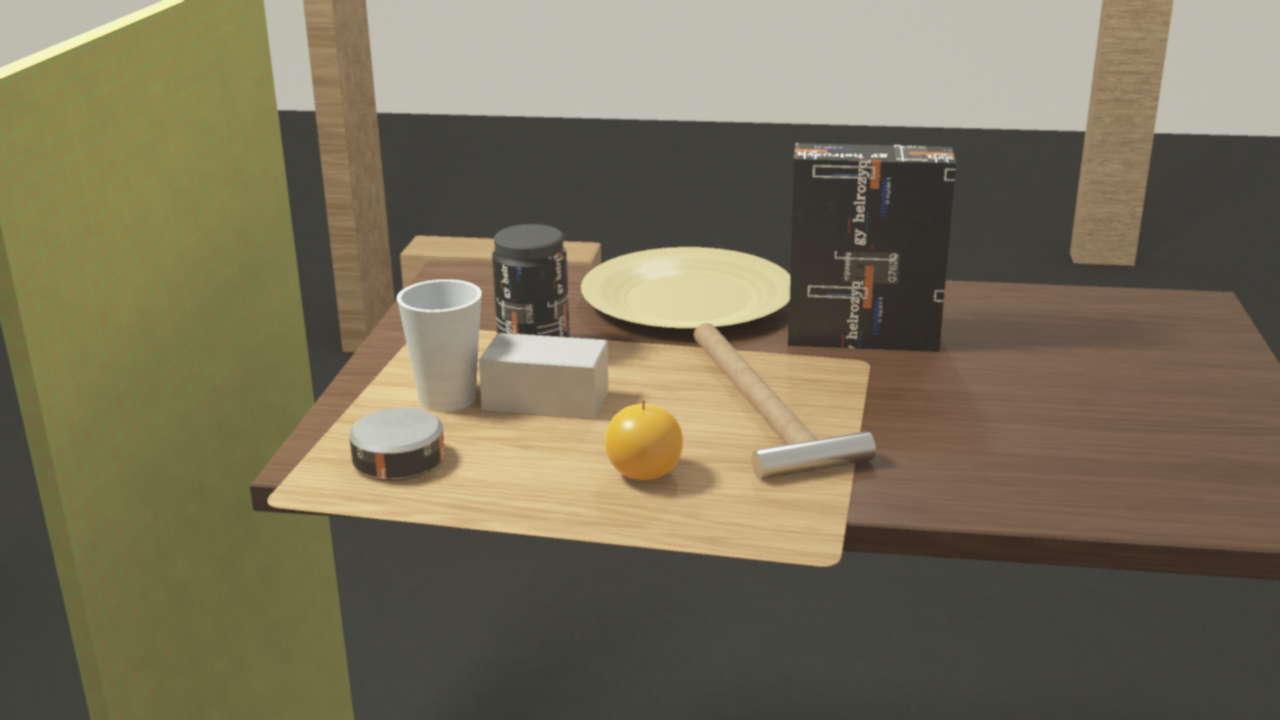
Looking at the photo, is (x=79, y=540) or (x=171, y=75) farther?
(x=171, y=75)

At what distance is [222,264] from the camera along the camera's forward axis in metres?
1.573

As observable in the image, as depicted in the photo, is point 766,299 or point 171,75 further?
point 766,299

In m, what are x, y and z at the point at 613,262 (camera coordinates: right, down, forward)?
(-0.032, -0.119, 1.677)

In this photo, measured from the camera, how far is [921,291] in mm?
1449

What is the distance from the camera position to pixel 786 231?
456.0 cm

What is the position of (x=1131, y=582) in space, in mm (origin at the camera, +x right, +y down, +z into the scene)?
(963, 436, 2701)

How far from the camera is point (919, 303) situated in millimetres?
1455

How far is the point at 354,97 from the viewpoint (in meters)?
3.512

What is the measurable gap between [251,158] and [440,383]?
47.5 centimetres

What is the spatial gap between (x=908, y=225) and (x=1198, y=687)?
140.4 centimetres

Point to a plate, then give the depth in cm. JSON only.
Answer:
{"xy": [687, 287], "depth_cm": 164.1}

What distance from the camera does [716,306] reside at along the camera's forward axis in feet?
5.207

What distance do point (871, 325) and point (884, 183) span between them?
15.8 cm

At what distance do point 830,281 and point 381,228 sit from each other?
2.502 metres

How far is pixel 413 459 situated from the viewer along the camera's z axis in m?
1.231

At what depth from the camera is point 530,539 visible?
2.869 m

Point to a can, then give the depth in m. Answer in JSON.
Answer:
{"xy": [397, 443], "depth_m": 1.229}
